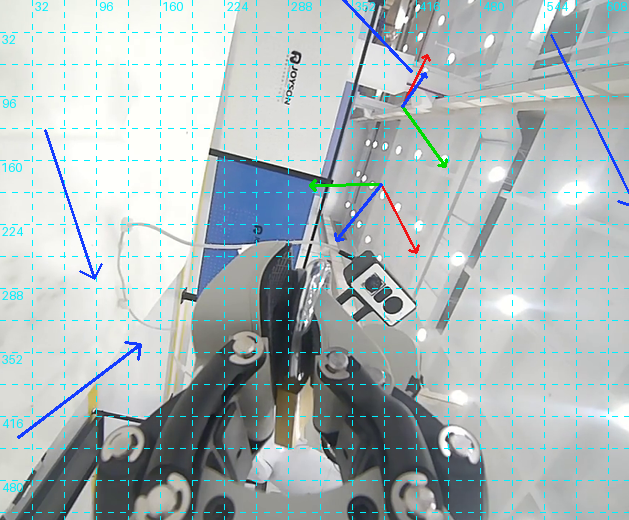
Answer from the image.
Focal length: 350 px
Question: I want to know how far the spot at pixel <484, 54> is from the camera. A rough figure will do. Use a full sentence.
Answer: From the viewpoint of this photo, the spot at pixel <484, 54> is 28 feet away.

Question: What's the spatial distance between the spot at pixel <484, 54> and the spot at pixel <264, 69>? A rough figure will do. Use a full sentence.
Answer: Measured point to point, the spot at pixel <484, 54> and the spot at pixel <264, 69> are 27 feet apart.

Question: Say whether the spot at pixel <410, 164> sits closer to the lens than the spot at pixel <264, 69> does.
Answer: No

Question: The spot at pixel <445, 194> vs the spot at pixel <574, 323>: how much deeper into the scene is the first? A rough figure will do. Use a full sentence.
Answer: The difference in camera distance, the spot at pixel <445, 194> minus the spot at pixel <574, 323>, is 12 feet.

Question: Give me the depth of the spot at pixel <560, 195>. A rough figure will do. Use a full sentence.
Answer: The depth at the spot at pixel <560, 195> is 22 feet.

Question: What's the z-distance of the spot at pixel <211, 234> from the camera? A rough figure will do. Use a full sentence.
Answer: The spot at pixel <211, 234> lies at roughly 11 feet from the camera.

